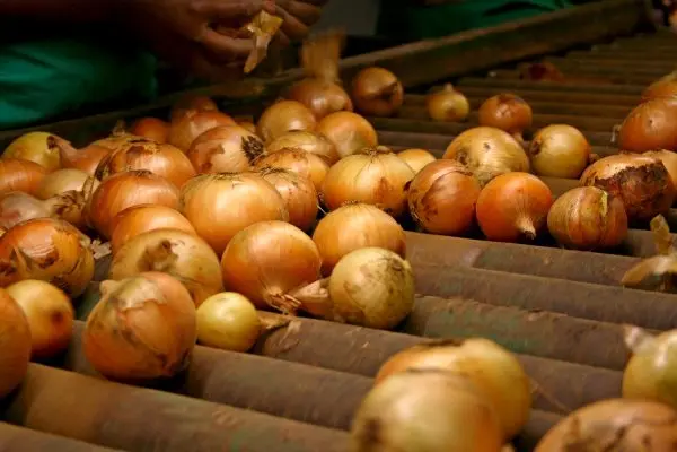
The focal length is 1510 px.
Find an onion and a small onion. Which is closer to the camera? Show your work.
Onion: pixel (477, 370), depth ≈ 80.5 cm
Small onion: pixel (141, 328), depth ≈ 88.8 cm
Depths: 80.5 < 88.8
Closer: onion
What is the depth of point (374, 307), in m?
0.975
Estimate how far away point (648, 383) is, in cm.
80.6
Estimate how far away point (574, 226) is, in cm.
110.6
